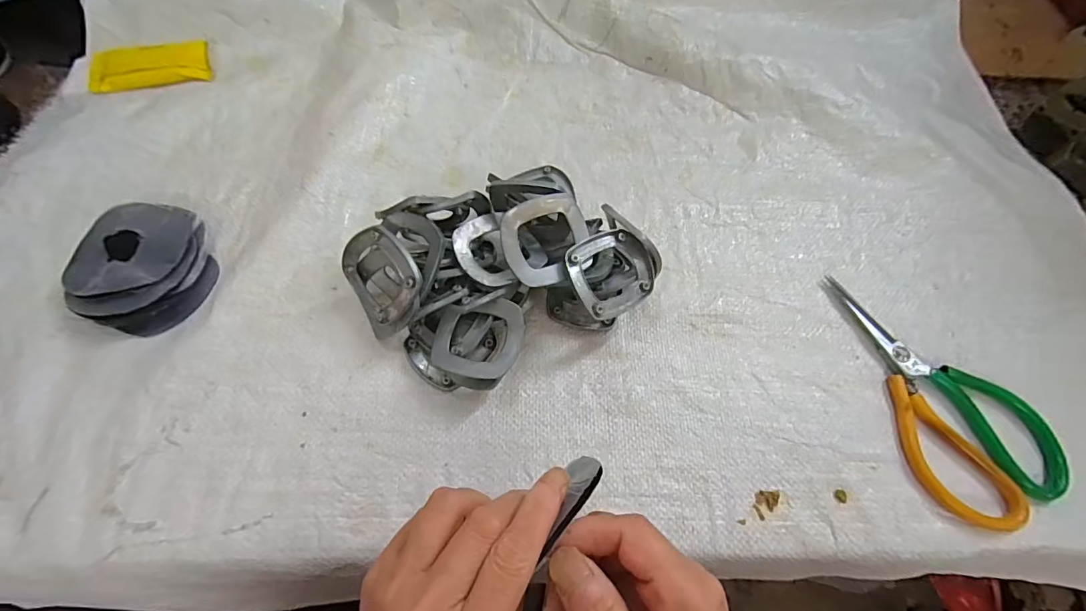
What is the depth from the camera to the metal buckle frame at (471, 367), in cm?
31.1
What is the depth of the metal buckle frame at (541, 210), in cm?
31.5
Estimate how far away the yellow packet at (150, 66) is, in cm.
43.5
